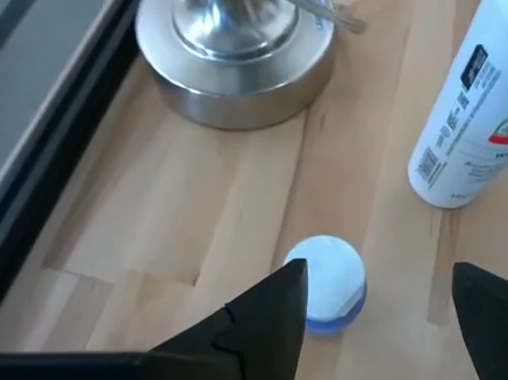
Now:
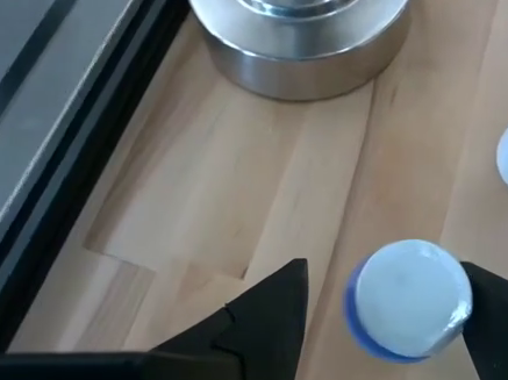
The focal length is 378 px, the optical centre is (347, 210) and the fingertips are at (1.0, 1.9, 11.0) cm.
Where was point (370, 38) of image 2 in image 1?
[301, 75]
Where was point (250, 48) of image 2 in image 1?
[195, 86]
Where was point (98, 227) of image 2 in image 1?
[56, 248]
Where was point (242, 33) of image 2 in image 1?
[188, 73]
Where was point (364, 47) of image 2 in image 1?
[296, 82]
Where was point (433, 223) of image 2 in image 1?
[358, 229]
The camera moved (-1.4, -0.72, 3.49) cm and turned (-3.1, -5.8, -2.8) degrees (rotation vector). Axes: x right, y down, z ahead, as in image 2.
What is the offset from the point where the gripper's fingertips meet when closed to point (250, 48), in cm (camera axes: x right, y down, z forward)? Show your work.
Match in image 1: (195, 86)
Lens distortion: small
Corrected for the turn = (195, 86) rotated by (3.1, 5.8, 2.8) degrees = (242, 61)
Parallax in y = 61 - 48 = 13 px
Pixels from centre = 61 - 210 = -149 px
Depth = (focal length · move down - pixels from centre · move ahead) / parallax = (378 · (-0.72) - (-149) · 3.49) / 13 = (-272.16 - (-520.01)) / 13 = 247.85 / 13 = 19.1 cm
Right of the camera = (x - centre x) · depth / focal length = (250 - 347) · 19.1 / 378 = -4.9 cm
Down from the camera = (y - centre y) · depth / focal length = (48 - 210) · 19.1 / 378 = -8.2 cm
Offset = (right, down, depth) - fingertips = (-4.9, -8.2, 19.1) - (1.0, 1.9, 11.0) = (-5.9, -10.1, 8.1) cm
Between the fingers? no
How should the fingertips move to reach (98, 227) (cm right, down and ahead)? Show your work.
Match in image 1: (56, 248)
Lens distortion: small
Corrected for the turn = (56, 248) rotated by (3.1, 5.8, 2.8) degrees = (113, 213)
Parallax in x = 113 - 98 = 15 px
Pixels from centre = 113 - 347 = -234 px
Depth = (focal length · move right - pixels from centre · move ahead) / parallax = (378 · (-1.4) - (-234) · 3.49) / 15 = (-529.2 - (-816.66)) / 15 = 287.46 / 15 = 19.2 cm
Right of the camera ≈ -12.8 cm
Down from the camera ≈ 0.9 cm
Offset = (right, down, depth) - fingertips = (-12.8, 0.9, 19.2) - (1.0, 1.9, 11.0) = (-13.8, -1.0, 8.2) cm
Between the fingers? no
